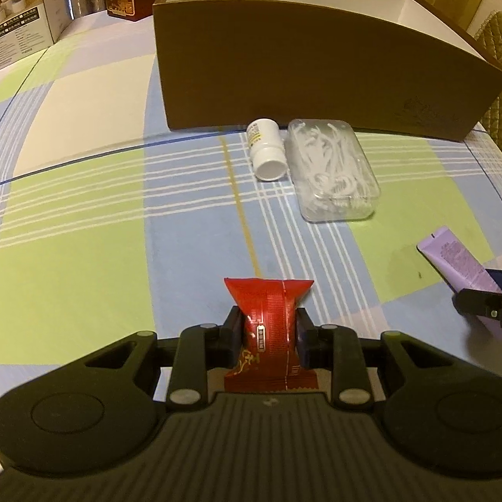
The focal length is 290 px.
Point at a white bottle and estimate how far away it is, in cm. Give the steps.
Pixel: (266, 153)
Edges: (249, 153), (284, 146)
Apparent size = sqrt((284 - 249)**2 + (153 - 146)**2) = 36 px
Actual size ~ 2.7 cm
Depth = focal length * actual size / apparent size = 290 * 2.7 / 36 = 21.8 cm
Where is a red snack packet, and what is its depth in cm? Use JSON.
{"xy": [270, 315], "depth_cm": 14.1}
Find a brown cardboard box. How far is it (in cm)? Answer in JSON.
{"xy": [317, 78], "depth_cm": 20.2}
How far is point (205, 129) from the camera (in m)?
0.24
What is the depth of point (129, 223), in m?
0.19
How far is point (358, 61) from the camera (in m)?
0.19
